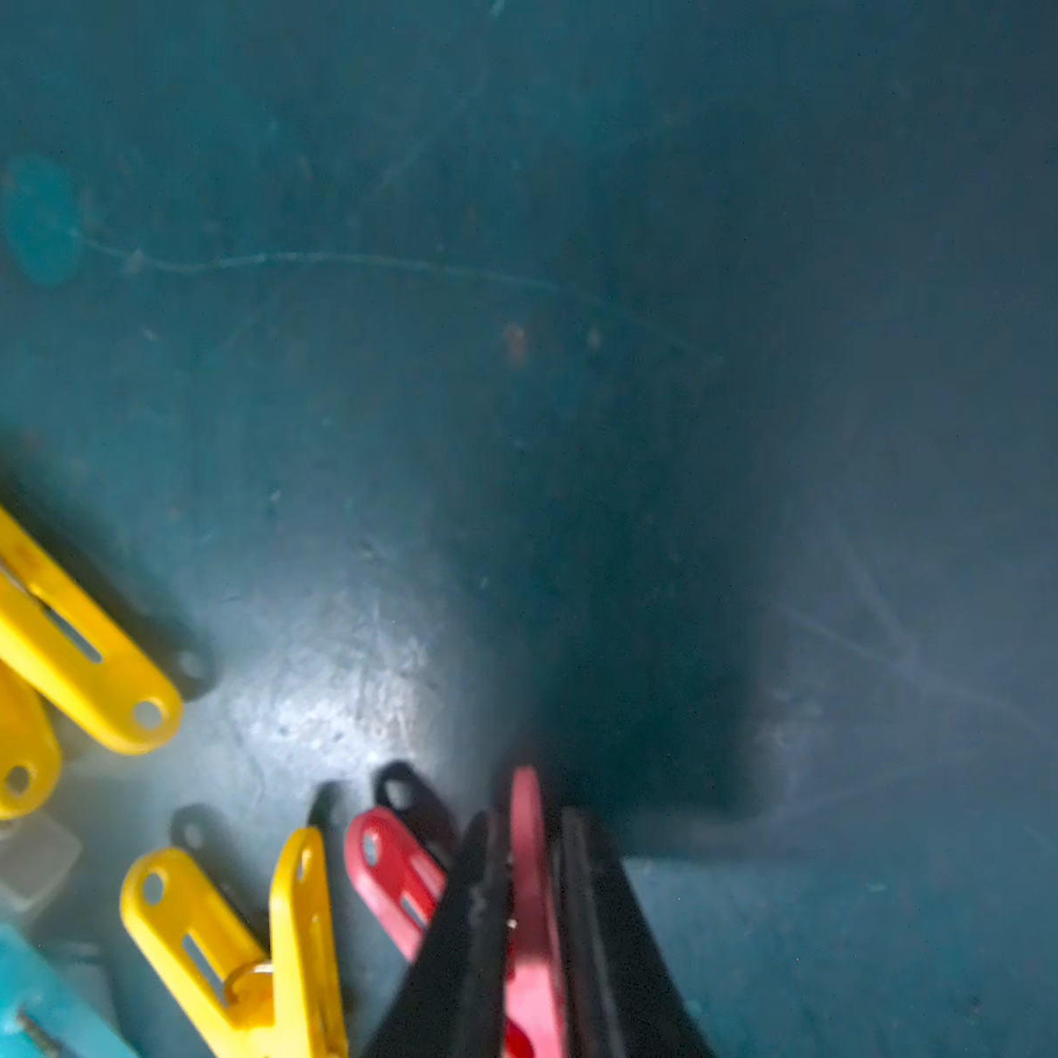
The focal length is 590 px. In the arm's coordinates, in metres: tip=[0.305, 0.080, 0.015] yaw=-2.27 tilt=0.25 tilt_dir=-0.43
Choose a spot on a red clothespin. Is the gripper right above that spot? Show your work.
Red clothespin: pixel (394, 871)
Where the gripper would land: (543, 859)
Offset right in the image ≈ -0.024 m
Offset up in the image ≈ -0.004 m
Image right, in the arm's axes = (cos(yaw), sin(yaw)) = (cos(-2.27), sin(-2.27)) = (-0.644, -0.765)
Image up, in the arm's axes = (-sin(yaw), cos(yaw)) = (0.765, -0.644)
Move = offset right × image right + offset up × image up = -0.024 × (-0.644, -0.765) + (-0.004) × (0.765, -0.644) = (0.012, 0.021) m
Goal = tip + move = (0.305, 0.080) + (0.012, 0.021) = (0.317, 0.101) m
Length of the move = √(0.012² + 0.021²) = 0.024 m
Lined up (within 0.02 m)? 0.024 ≥ 0.02, so no
